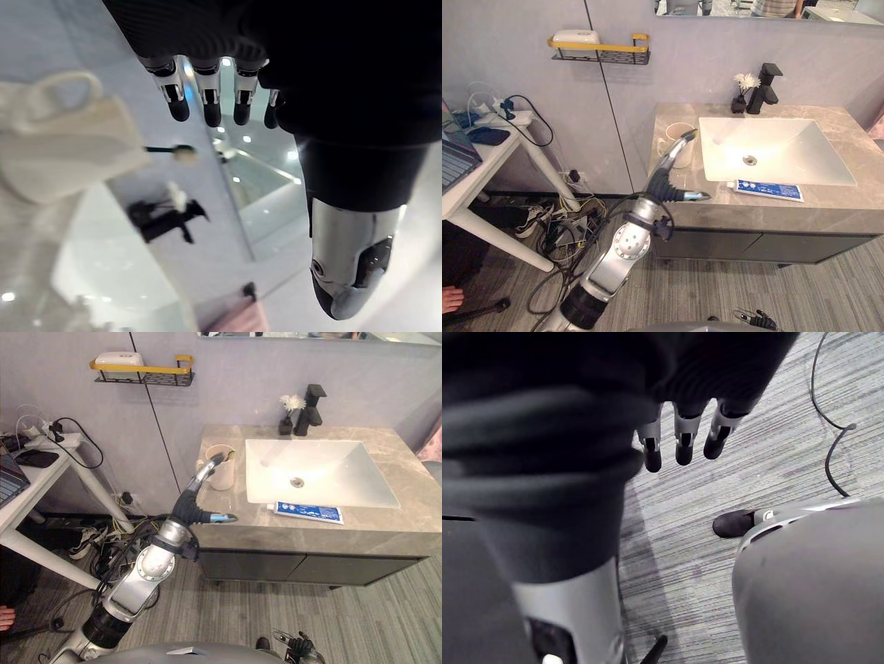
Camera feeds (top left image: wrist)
1. How much distance separates the camera from the point at column 17, row 236? Use inches. Just the number.
6.7
2. Tell me how far into the scene the point at column 346, row 251 sits, measured from the camera. Use inches. Just the number.
3.1
3. Distance of the point at column 332, row 240 from the lens? Use inches. Just the number.
3.1
4. Which has the lower depth value, the point at column 161, row 41 or the point at column 23, row 206?
point at column 161, row 41
5. I want to know how far the point at column 208, row 61 is from the camera. Use inches. Just the number.
3.7
